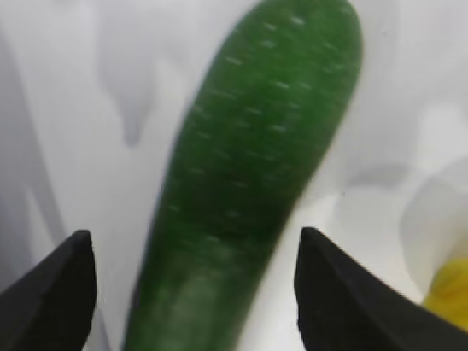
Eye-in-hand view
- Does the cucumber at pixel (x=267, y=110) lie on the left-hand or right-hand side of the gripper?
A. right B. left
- A
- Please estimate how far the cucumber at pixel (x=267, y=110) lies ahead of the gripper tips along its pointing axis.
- 0.7 centimeters
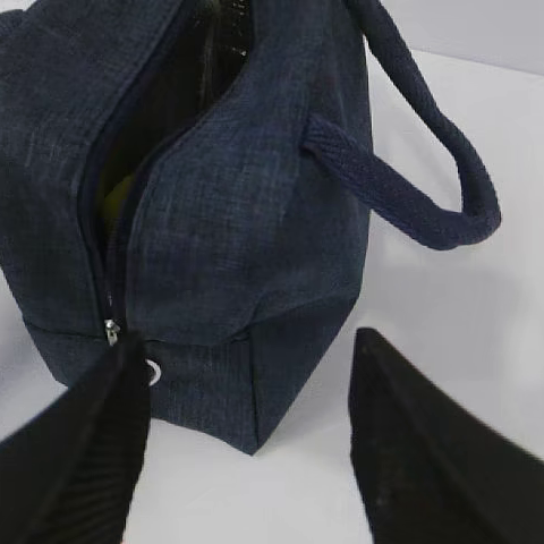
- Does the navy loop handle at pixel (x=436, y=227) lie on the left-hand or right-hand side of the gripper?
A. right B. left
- A
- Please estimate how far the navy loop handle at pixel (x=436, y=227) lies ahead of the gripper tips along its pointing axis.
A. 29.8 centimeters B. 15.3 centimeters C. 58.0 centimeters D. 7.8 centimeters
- D
